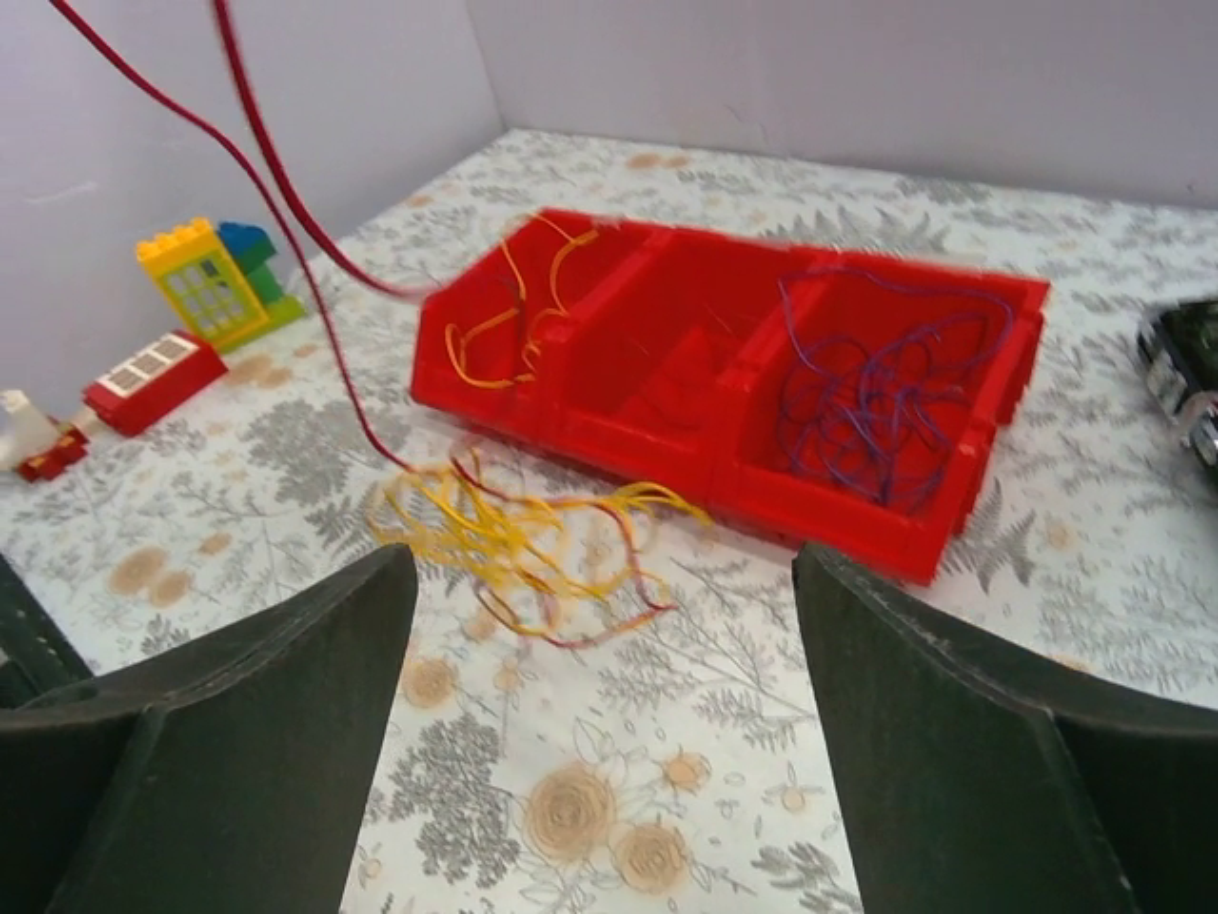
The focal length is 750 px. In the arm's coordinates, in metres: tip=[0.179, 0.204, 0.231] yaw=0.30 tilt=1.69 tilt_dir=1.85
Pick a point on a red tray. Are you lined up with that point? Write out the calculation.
Red tray: at (667, 360)
Spot straight below the gripper: (721, 904)
Gap right in the picture ≈ -0.003 m
Gap up in the picture ≈ 0.346 m
Picture right, in the arm's axes = (cos(yaw), sin(yaw)) = (cos(0.30), sin(0.30)) = (0.955, 0.296)
Picture up, in the arm's axes = (-sin(yaw), cos(yaw)) = (-0.296, 0.955)
Move = gap right × picture right + gap up × picture up = -0.003 × (0.955, 0.296) + 0.346 × (-0.296, 0.955) = (-0.105, 0.330) m
Goal = tip + move = (0.179, 0.204) + (-0.105, 0.330) = (0.074, 0.534) m
Length of the move = √((-0.105)² + 0.330²) = 0.346 m
Lined up (within 0.02 m)? 0.346 ≥ 0.02, so no
